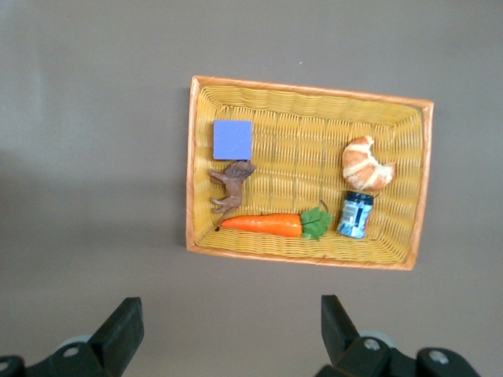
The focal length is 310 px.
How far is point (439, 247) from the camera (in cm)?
58.0
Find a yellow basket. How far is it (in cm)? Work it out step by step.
Position in the image: (304, 125)
Edges: (187, 163), (427, 186)
Size in the image = √((427 - 187)² + (186 - 163)²) = 241 px
Actual size ≈ 39.7 cm
Depth = focal length · actual size / size in the image = 310 · 39.7 / 241 = 51.1 cm
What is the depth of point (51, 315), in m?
0.56
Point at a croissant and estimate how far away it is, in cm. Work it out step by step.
Position in the image: (364, 173)
Edges: (348, 146), (383, 187)
Size in the image = √((383 - 348)² + (187 - 146)²) = 54 px
Actual size ≈ 9.4 cm
Depth = focal length · actual size / size in the image = 310 · 9.4 / 54 = 54.0 cm
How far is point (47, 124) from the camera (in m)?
0.53
